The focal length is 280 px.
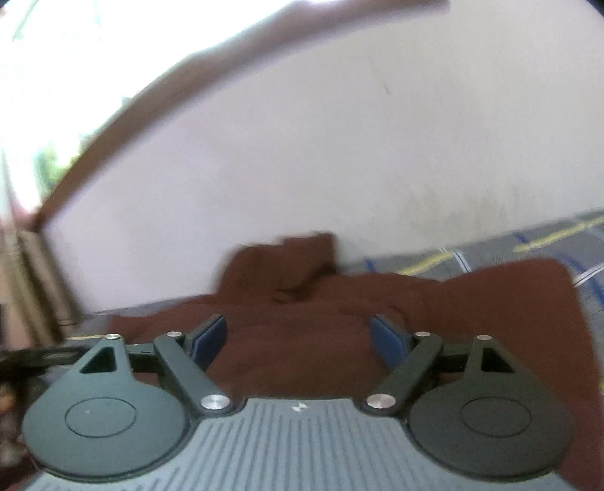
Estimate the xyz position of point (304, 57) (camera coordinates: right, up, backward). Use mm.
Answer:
(-2, 280, -314)

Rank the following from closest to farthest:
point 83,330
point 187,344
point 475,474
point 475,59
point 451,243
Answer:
point 475,474 → point 187,344 → point 475,59 → point 451,243 → point 83,330

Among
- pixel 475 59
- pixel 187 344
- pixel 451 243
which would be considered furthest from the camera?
pixel 451 243

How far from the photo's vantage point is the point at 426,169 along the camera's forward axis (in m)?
0.358

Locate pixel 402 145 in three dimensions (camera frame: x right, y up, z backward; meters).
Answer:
(0.135, 0.161, -0.350)

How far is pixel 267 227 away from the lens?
443mm

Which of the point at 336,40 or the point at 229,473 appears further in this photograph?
the point at 336,40

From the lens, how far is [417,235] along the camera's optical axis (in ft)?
1.321

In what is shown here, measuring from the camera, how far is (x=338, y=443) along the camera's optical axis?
0.149 ft

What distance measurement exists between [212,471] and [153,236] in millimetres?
520

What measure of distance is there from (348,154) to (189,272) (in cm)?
34.9

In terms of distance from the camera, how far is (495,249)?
29.1cm

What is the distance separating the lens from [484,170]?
0.337 m

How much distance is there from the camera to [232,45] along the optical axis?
31.6 centimetres

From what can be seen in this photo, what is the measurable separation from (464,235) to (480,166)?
111mm

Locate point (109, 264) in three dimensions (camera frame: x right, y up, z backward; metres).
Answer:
(-0.438, -0.008, -0.520)

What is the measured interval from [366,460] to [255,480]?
0.020 m

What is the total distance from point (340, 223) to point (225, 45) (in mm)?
332

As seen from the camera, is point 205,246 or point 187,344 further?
point 205,246

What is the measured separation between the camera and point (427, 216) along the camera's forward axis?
388 millimetres

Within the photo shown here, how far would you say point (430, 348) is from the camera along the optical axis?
0.268 ft

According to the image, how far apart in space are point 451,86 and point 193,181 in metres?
0.419

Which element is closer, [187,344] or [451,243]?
[187,344]
